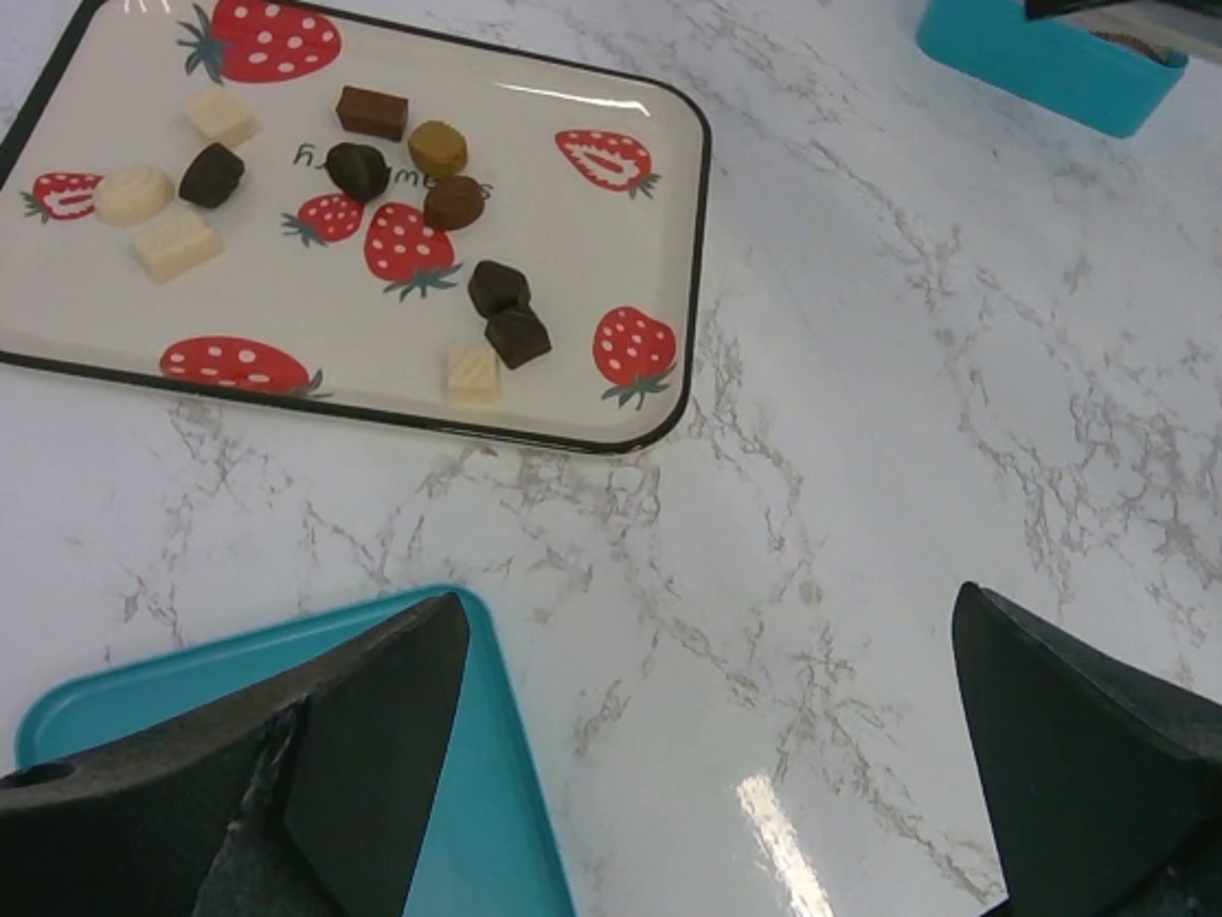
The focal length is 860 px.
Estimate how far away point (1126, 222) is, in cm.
60.2
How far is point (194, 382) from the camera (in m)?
0.407
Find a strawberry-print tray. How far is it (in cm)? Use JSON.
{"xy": [334, 306], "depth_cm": 43.9}
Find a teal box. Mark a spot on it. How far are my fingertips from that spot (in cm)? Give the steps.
Where the fingertips would meet: at (704, 613), depth ≈ 14.9 cm
Teal box: at (1056, 64), depth ≈ 60.4 cm
Ahead = object depth - fingertip depth = 60.4 - 14.9 = 45.5 cm
Right of the fingertips ≈ 24.5 cm
Down from the fingertips ≈ -33.2 cm
Distance = sqrt(ahead^2 + right^2 + down^2) = sqrt(45.5^2 + 24.5^2 + (-33.2)^2) = 61.4 cm
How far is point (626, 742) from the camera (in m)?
0.387
